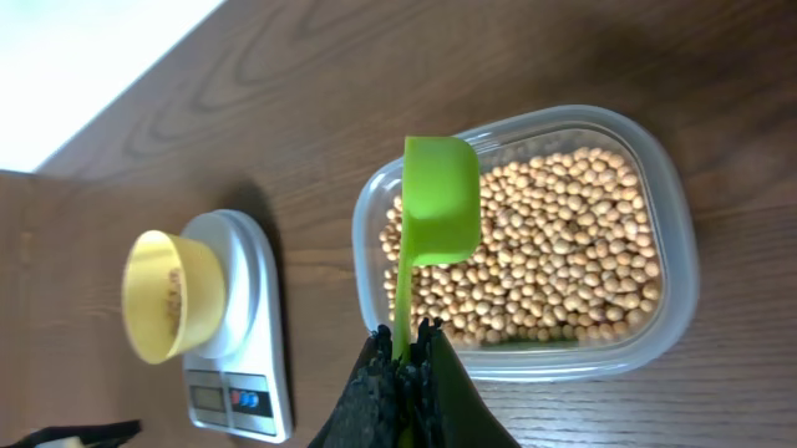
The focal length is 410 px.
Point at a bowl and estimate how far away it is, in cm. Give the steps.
Position in the image: (187, 274)
Edges: (173, 235), (173, 356)
Apparent span = 356 − 235 = 121 px
True span ≈ 10.2 cm
Depth = focal length × true span ÷ apparent span = 410 × 10.2 ÷ 121 = 34.6 cm
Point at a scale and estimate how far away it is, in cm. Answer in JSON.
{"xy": [233, 367], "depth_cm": 38.6}
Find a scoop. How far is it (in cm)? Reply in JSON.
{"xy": [441, 228], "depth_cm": 11.4}
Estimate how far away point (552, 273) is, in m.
0.200
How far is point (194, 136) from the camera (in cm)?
49.8
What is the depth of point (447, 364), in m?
0.074
